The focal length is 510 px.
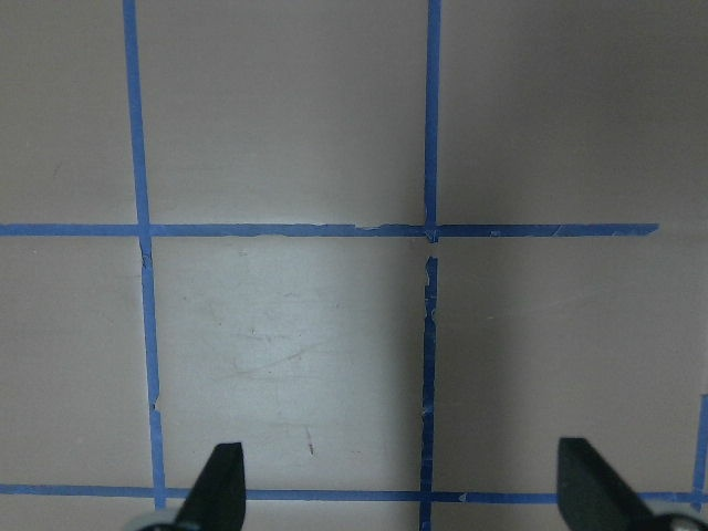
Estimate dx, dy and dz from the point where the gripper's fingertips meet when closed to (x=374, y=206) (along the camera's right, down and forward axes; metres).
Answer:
(0.002, -0.108, 0.260)

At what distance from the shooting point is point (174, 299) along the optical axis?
43.6 centimetres

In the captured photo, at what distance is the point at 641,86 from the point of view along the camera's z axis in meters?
0.402

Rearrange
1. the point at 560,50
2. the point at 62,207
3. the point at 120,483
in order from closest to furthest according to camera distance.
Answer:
the point at 560,50 → the point at 62,207 → the point at 120,483

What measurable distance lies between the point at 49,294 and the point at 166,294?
101mm

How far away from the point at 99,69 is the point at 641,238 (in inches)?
18.07

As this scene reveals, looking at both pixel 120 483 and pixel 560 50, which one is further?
pixel 120 483

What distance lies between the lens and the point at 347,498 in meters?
0.461

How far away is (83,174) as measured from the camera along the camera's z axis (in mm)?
421

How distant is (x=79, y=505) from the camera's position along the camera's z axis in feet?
1.534

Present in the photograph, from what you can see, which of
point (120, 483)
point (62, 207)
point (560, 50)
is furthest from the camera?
point (120, 483)

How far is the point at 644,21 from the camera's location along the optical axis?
15.54 inches

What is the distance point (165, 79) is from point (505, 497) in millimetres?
458

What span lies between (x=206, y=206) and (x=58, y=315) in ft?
0.532

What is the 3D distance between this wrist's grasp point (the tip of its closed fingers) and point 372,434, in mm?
305

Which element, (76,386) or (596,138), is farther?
(76,386)

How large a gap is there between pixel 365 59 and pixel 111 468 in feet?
1.370

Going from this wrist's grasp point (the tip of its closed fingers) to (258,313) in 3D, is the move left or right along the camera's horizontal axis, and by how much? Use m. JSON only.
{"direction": "left", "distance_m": 0.096}

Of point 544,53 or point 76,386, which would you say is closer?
point 544,53

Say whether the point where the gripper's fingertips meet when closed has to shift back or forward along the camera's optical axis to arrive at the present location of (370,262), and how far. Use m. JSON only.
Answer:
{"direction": "forward", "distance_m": 0.268}

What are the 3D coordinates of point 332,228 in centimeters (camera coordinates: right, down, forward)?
(-2.0, -3.2, 42.4)

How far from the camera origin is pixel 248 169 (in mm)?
418

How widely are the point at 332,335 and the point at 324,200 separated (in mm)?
115

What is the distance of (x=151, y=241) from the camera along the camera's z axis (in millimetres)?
429

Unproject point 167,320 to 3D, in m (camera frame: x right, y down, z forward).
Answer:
(-0.162, 0.045, 0.439)

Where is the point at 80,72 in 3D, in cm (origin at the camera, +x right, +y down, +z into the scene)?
(-22.1, -15.6, 40.9)

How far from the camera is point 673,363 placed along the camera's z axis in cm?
43.6
